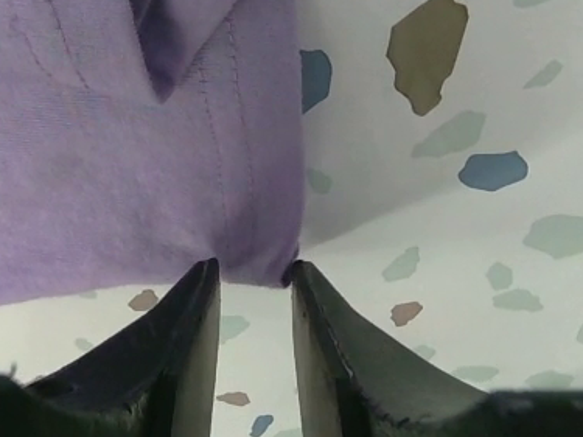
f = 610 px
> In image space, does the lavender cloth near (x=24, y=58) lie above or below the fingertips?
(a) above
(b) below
(a)
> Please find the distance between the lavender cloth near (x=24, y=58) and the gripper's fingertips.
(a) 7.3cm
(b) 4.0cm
(a)
